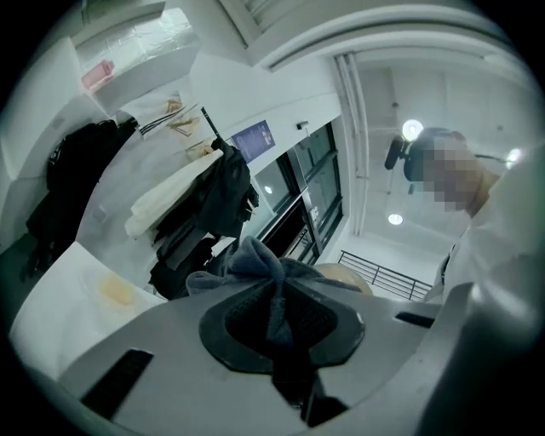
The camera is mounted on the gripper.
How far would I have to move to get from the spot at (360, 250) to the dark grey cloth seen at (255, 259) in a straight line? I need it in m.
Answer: 5.77
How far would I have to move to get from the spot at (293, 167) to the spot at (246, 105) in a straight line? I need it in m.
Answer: 1.21
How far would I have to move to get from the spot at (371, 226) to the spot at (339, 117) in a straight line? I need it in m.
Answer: 4.23
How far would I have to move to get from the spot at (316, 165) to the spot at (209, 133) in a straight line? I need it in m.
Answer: 2.61
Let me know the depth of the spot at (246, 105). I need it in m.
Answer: 0.98
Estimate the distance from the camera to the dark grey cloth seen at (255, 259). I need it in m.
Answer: 0.10
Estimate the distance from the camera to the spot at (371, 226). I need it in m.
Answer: 4.52
